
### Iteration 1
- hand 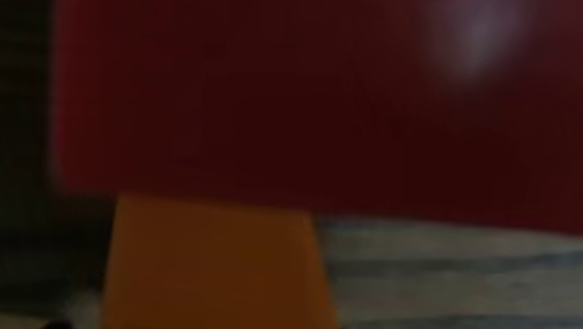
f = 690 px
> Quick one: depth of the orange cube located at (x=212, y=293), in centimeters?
about 7.8 centimeters
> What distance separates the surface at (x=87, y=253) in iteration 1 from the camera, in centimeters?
about 9.7 centimeters

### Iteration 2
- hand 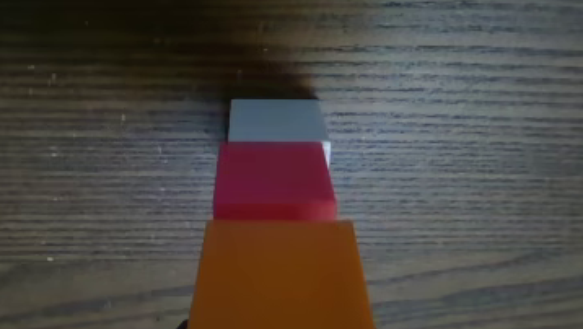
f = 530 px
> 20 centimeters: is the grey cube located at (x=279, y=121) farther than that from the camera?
no
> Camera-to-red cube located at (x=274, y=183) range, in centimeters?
about 11.1 centimeters
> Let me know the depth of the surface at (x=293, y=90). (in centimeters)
about 15.2 centimeters

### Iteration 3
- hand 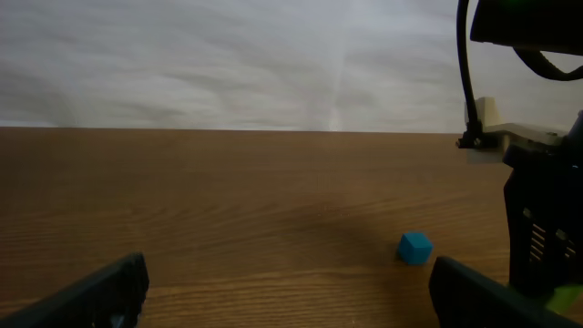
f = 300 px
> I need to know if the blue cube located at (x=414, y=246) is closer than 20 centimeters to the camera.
no

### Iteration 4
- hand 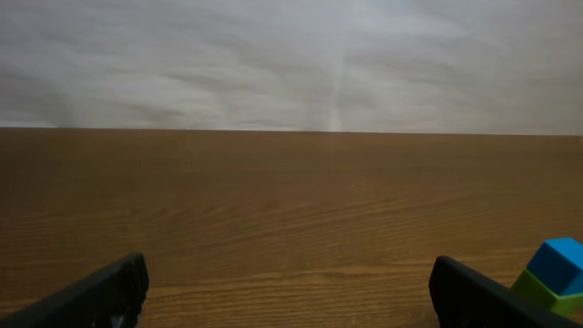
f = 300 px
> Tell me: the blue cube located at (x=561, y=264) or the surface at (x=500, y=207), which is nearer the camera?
the blue cube located at (x=561, y=264)
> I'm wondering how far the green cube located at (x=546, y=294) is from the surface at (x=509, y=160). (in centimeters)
about 54.6 centimeters
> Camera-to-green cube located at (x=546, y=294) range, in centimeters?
about 21.7 centimeters
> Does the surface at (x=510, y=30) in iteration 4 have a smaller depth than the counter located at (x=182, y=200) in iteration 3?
no
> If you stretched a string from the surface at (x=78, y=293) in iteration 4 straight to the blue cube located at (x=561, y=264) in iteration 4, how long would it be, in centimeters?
about 29.4 centimeters
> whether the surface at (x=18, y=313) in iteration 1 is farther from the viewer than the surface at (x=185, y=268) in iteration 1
yes
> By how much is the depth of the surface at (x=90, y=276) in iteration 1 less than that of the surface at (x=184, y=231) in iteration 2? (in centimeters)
7.5 centimeters
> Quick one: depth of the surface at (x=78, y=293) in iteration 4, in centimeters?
about 7.0 centimeters
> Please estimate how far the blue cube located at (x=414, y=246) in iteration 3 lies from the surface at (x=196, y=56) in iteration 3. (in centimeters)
about 48.5 centimeters
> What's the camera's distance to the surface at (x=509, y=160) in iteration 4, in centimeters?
about 65.5 centimeters
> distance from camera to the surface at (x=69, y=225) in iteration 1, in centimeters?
about 9.4 centimeters
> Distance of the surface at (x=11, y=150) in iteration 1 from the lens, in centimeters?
about 8.6 centimeters
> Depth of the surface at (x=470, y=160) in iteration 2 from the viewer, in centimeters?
about 16.8 centimeters
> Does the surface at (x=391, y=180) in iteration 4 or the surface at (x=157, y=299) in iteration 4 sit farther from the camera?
the surface at (x=391, y=180) in iteration 4
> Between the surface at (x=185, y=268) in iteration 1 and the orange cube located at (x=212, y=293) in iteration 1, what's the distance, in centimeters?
about 0.5 centimeters
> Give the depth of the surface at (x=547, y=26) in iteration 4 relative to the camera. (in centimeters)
about 65.4 centimeters
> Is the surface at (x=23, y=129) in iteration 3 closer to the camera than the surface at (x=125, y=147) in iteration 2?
no
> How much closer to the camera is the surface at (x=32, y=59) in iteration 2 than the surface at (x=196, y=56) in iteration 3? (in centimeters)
41.4 centimeters
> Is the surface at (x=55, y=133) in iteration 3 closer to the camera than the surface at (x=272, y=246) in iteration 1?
no
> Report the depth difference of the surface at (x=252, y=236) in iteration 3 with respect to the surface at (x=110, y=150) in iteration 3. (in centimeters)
about -14.7 centimeters
